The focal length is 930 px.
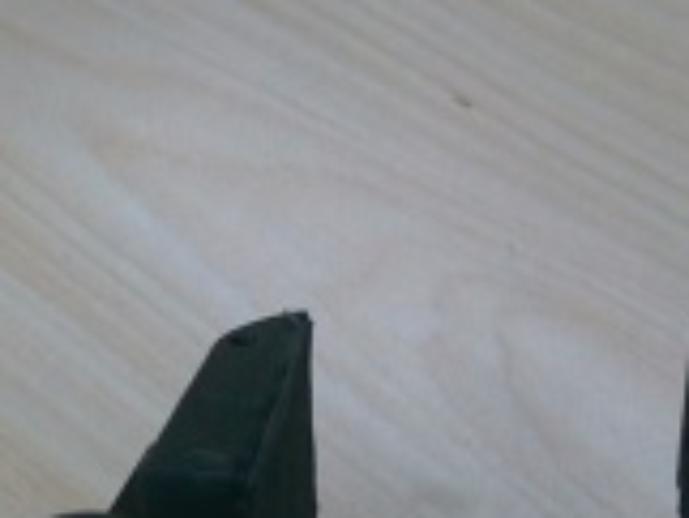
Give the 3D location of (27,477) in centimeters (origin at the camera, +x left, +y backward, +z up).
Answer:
(5.0, -14.9, -3.5)

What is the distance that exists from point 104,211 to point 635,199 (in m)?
0.104

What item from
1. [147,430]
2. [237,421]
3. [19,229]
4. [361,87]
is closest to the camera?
[237,421]

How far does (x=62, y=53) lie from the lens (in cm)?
20.2

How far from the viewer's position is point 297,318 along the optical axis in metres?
0.102

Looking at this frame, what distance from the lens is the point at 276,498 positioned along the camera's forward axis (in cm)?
7.8

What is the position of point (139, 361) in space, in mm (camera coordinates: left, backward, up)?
(35, -162, -18)

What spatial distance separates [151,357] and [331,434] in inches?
1.33

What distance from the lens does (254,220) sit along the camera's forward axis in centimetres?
17.9

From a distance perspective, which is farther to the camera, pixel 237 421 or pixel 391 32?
pixel 391 32

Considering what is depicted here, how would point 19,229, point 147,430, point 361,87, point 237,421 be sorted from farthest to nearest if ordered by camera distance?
point 361,87 > point 19,229 > point 147,430 > point 237,421

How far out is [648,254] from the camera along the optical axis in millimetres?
179

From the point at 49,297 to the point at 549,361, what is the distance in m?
0.090

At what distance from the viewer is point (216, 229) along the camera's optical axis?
0.585 ft

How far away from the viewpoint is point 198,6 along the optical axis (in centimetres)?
21.2

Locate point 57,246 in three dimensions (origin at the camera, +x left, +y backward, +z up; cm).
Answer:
(5.2, -17.5, 0.2)

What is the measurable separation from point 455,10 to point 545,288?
76mm

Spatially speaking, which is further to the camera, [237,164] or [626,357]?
[237,164]

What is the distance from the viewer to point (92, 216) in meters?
0.179

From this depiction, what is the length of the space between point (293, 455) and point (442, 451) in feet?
0.242

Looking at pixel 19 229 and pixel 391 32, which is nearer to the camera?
pixel 19 229

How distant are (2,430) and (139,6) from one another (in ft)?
0.332

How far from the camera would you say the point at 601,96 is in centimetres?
20.3
